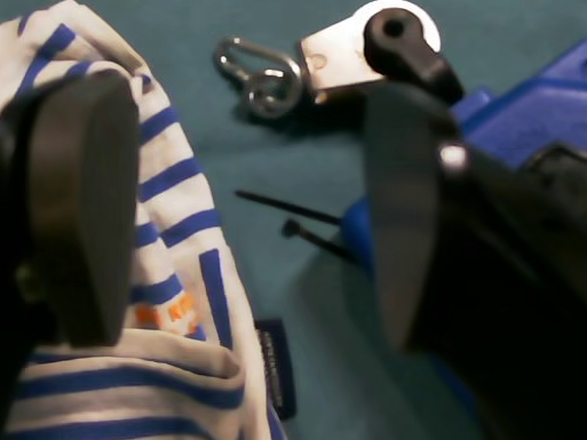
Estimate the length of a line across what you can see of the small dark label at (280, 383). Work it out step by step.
Actual span ≈ 3.2 cm
Edges: (268, 319), (287, 419)
Apparent span = √((287 - 268)² + (419 - 319)²) = 102 px
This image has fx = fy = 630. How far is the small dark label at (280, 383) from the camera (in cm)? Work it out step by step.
Distance = focal length · actual span / apparent span = 630 · 3.2 / 102 = 19.8 cm
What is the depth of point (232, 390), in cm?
16.6
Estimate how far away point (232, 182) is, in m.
0.215
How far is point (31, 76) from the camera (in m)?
0.201
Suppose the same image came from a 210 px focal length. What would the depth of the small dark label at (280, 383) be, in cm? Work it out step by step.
Distance = focal length · actual span / apparent span = 210 · 3.2 / 102 = 6.6 cm
